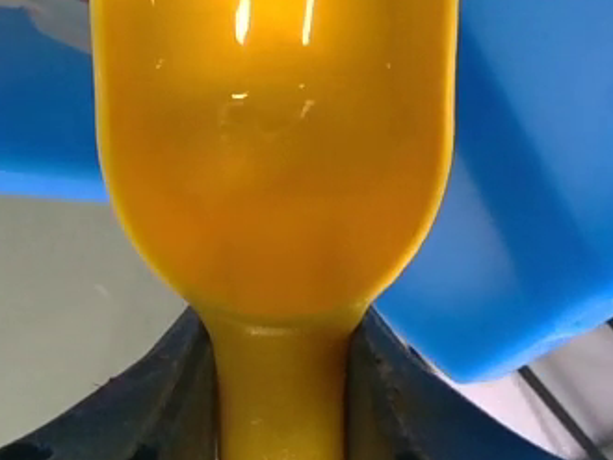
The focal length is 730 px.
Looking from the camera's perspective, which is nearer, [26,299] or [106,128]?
[106,128]

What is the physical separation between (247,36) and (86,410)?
5.5cm

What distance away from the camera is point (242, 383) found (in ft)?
0.367

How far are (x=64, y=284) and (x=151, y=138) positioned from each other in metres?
0.211

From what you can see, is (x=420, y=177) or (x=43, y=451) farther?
(x=420, y=177)

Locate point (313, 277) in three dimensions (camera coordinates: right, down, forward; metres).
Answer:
(0.001, 0.007, 0.110)

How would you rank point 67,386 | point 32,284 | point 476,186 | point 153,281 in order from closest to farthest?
1. point 476,186
2. point 32,284
3. point 153,281
4. point 67,386

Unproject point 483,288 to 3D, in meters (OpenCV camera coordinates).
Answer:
(0.038, 0.012, 0.156)

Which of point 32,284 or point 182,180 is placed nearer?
point 182,180

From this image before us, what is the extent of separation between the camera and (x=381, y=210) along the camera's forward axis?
4.38 inches

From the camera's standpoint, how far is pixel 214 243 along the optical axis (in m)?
0.109

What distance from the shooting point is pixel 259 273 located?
109 millimetres

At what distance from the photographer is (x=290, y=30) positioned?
0.104 m

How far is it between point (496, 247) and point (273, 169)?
0.066 meters

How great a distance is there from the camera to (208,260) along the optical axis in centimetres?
10.9

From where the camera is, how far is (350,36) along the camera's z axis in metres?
0.106

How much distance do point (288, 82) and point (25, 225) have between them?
0.587ft

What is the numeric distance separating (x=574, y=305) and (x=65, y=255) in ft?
0.664

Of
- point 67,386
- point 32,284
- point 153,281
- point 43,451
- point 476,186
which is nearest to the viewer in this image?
point 43,451

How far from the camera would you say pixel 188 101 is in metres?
0.105

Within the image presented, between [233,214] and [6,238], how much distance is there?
17.4 cm

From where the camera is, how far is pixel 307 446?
0.375ft

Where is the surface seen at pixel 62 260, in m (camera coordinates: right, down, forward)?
(-0.095, 0.012, 0.284)
